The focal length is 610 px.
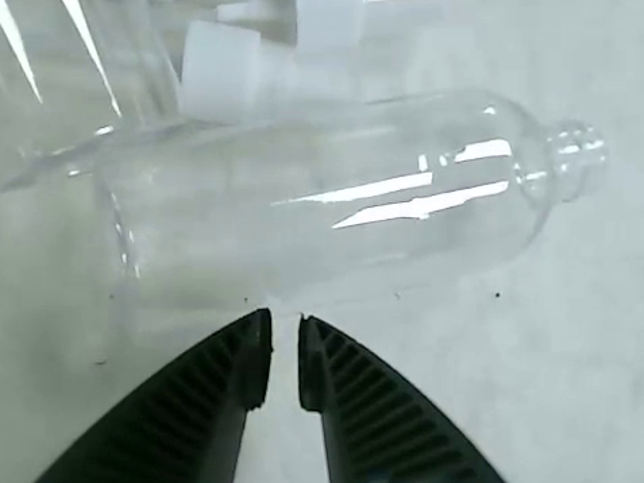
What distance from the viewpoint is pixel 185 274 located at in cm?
15.6

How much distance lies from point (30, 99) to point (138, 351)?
0.230 feet

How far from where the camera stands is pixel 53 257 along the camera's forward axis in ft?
0.494

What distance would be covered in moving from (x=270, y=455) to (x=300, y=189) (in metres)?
0.069

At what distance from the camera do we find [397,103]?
0.179 metres

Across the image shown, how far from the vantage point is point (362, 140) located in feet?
0.563

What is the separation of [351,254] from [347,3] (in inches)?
2.59

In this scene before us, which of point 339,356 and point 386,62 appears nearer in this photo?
point 339,356

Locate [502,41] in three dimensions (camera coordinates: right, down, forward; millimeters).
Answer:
(55, -61, 188)

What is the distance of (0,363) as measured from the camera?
144 millimetres

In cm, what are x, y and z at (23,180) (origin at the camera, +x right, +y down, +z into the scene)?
(-7.5, -1.5, 15.3)

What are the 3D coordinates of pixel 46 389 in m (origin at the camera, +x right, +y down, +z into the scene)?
(-0.066, 0.035, 0.144)

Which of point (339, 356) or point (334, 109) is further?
point (334, 109)

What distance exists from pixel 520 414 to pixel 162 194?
113 mm

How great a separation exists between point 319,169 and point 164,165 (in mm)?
41

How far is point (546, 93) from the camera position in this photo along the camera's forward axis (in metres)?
0.187

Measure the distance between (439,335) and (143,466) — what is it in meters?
0.097

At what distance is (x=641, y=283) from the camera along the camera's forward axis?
182 mm

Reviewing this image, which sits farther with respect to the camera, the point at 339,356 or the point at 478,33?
the point at 478,33

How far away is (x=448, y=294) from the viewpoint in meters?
0.170

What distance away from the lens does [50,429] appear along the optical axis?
14.4 centimetres
